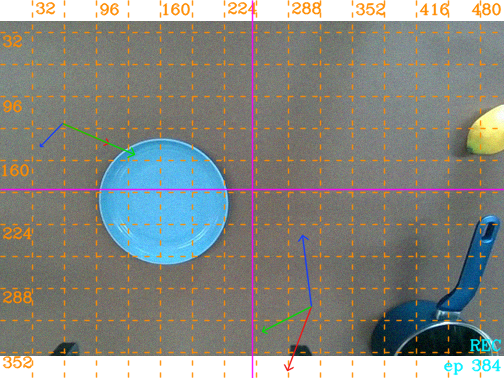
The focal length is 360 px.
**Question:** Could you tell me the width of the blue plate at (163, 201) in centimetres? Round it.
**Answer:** 20

